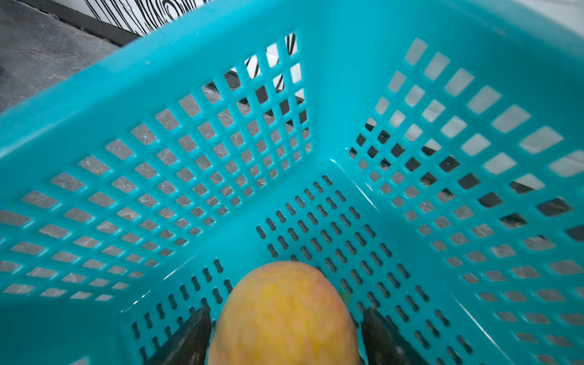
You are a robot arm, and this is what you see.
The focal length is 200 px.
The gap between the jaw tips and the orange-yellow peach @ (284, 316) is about 2 centimetres.
